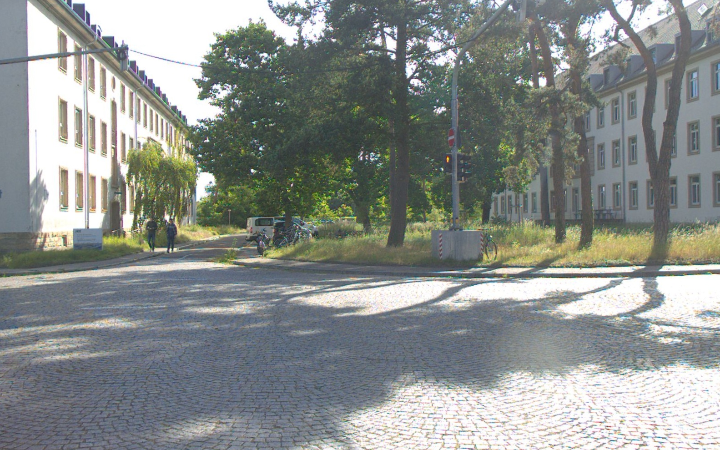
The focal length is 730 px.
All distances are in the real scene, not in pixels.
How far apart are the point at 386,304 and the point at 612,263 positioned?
37.6ft

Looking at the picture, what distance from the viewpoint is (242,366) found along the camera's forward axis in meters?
7.77

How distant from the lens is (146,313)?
12.4 m

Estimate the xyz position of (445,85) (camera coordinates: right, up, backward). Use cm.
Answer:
(307, 478, -2646)

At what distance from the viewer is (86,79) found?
4278cm

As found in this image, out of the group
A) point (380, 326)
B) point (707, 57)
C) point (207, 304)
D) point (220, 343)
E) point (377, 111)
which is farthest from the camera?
point (707, 57)

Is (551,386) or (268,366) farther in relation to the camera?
(268,366)

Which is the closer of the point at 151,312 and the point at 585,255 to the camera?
the point at 151,312

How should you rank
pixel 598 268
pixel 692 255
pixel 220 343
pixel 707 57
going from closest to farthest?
pixel 220 343 → pixel 598 268 → pixel 692 255 → pixel 707 57

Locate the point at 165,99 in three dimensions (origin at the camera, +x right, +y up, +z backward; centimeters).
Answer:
(-2074, 1271, -7767)

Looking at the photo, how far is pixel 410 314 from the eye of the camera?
1197 cm

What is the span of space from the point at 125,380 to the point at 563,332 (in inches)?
232

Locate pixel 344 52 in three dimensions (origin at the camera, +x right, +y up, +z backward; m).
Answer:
(-0.56, 6.16, -27.45)

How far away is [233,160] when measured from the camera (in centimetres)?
4276

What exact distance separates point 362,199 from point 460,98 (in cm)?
4322

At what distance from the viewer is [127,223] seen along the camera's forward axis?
54.1 metres

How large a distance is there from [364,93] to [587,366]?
19897 millimetres

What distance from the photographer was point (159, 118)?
69.4 metres

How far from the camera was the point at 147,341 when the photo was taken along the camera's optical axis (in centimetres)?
933

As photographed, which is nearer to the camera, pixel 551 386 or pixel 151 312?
pixel 551 386

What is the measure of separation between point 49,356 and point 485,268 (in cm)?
1561

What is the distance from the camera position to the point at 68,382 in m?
7.05

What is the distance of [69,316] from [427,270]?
487 inches
